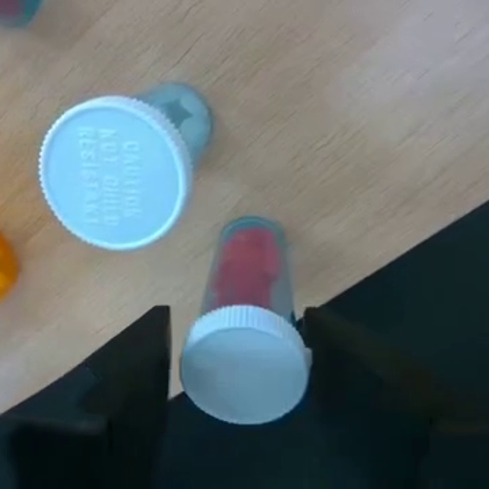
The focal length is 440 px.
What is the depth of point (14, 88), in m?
0.131
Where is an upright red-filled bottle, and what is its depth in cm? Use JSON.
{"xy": [245, 356], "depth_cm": 8.7}
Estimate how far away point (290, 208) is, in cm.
13.7
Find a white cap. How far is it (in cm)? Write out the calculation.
Position in the image: (116, 171)
Endpoints: (61, 116), (170, 226)
Apparent span = sqrt((170 - 61)**2 + (226 - 116)**2) = 155 px
Real span ~ 2.5 cm
Distance = focal length * real span / apparent span = 440 * 2.5 / 155 = 7.1 cm
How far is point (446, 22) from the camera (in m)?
0.110
